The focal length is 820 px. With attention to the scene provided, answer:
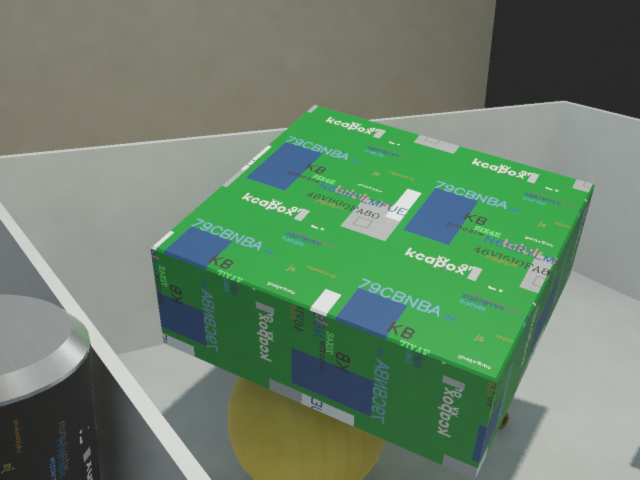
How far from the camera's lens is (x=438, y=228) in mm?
307

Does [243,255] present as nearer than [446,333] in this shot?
No

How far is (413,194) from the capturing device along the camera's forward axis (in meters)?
0.324

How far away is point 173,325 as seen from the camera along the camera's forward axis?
12.40 inches

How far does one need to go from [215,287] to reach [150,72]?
9.485 feet

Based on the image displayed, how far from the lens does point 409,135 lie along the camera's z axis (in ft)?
1.179

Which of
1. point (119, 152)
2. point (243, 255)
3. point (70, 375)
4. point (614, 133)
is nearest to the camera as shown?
point (70, 375)

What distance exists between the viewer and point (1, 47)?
269.8cm

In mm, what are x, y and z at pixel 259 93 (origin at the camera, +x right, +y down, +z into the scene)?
(-249, -602, 3366)

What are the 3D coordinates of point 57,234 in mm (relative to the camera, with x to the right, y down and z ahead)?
(-132, -3, 411)

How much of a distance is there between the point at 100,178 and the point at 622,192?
1.110 feet

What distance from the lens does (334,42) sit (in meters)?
3.518

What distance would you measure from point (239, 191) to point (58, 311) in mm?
128

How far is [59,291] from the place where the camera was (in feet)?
0.817

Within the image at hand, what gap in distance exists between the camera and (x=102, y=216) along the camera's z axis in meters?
0.421

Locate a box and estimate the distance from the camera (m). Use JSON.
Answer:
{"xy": [376, 279], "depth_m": 0.283}

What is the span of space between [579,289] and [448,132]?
144 millimetres

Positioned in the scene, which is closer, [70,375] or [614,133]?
[70,375]
